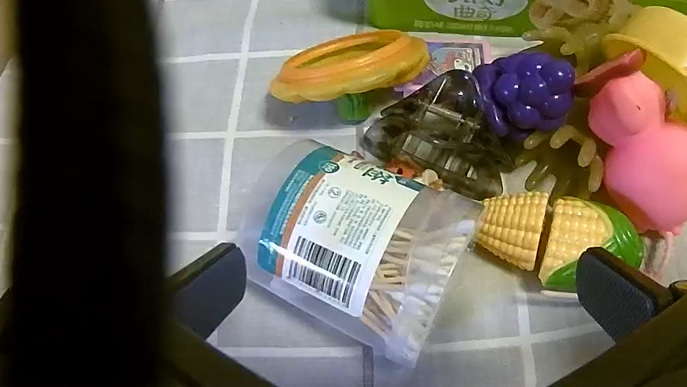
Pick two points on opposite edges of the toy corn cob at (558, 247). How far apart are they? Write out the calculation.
True size ≈ 4.0 cm
Endpoints: (550, 288), (568, 197)
Size in the image = √((568 - 550)² + (288 - 197)²) = 93 px
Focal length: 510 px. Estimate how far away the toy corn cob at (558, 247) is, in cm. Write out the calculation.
Depth = focal length · true size / size in the image = 510 · 4.0 / 93 = 21.9 cm
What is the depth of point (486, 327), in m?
0.216
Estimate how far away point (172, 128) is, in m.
0.264
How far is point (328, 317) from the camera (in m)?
0.179
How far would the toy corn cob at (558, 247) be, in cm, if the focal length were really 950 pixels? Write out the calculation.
Depth = focal length · true size / size in the image = 950 · 4.0 / 93 = 40.9 cm
